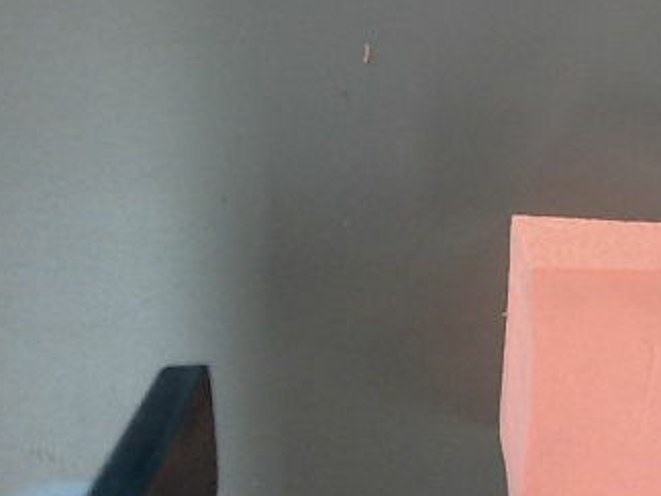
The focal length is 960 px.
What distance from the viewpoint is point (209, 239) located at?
0.886 feet

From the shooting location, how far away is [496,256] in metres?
0.261

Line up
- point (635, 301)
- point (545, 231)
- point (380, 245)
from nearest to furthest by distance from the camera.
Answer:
point (635, 301) < point (545, 231) < point (380, 245)

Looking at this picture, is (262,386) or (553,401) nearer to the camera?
(553,401)

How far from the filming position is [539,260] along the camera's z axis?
0.209m

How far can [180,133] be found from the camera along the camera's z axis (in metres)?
0.265

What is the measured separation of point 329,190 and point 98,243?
66 mm

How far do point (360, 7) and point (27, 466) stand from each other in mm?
162

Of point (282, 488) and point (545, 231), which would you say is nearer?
point (545, 231)

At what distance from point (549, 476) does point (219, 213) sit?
4.50 inches

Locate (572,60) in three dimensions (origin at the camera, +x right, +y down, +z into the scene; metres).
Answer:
(0.065, -0.050, 0.248)

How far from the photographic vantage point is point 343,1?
0.252 metres

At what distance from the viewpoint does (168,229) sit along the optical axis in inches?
10.66

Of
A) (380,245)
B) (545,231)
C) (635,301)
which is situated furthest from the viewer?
(380,245)

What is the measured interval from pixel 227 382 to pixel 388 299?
52mm

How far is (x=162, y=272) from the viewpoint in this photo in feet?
0.897

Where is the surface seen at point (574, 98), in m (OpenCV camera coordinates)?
(0.065, -0.040, 0.250)

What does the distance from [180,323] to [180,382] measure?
0.134 meters

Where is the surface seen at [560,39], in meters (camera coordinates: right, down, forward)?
(0.061, -0.055, 0.247)

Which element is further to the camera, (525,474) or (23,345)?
(23,345)

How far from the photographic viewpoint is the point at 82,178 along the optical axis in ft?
0.888

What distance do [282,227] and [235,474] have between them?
0.073 metres

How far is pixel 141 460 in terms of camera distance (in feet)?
0.404
